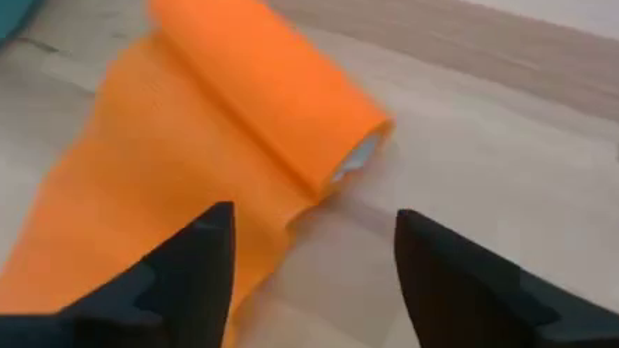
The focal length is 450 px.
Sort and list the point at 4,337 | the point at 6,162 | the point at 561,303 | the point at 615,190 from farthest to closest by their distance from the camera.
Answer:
the point at 6,162 > the point at 615,190 > the point at 561,303 > the point at 4,337

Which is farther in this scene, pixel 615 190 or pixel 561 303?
pixel 615 190

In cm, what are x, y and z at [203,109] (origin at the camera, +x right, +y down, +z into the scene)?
(-3.9, -2.4, 16.4)

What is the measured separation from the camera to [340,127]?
14.5cm

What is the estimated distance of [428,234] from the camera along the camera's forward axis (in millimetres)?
93

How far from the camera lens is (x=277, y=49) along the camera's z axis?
0.152 metres

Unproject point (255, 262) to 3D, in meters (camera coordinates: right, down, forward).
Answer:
(-0.019, 0.030, 0.158)

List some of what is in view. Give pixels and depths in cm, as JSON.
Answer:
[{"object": "short roll", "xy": [267, 69], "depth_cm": 15.0}]

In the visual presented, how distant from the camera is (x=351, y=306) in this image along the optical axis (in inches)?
6.11

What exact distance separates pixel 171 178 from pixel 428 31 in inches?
4.38

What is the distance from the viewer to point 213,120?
16.3 centimetres

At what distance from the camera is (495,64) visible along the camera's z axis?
166mm

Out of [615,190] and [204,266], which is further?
[615,190]

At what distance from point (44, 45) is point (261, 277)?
0.486 feet

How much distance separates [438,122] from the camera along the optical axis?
0.540 feet

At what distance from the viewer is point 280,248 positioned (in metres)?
0.157

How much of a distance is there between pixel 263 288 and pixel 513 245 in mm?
84

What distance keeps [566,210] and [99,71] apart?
0.614 feet
